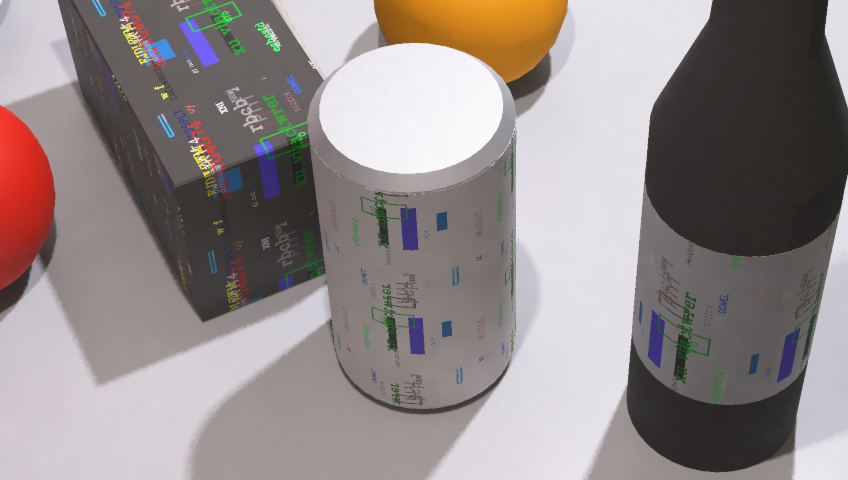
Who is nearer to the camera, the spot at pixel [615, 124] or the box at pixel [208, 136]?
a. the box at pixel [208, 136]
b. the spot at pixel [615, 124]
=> a. the box at pixel [208, 136]
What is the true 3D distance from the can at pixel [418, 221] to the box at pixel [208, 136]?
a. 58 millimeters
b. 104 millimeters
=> b. 104 millimeters
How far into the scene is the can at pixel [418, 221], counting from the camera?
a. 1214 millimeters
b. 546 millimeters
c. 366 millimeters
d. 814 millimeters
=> b. 546 millimeters
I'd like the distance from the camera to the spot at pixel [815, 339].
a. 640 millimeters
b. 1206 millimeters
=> a. 640 millimeters
